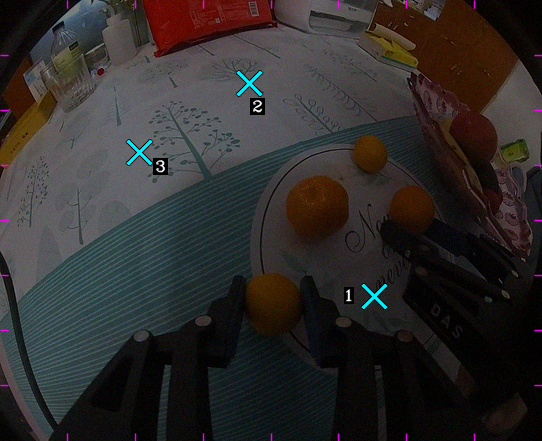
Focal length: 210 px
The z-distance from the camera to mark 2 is twenty-one centimetres.
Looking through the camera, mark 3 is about sixteen centimetres away.
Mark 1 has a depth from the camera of thirteen centimetres.
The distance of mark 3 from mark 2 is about fifteen centimetres.
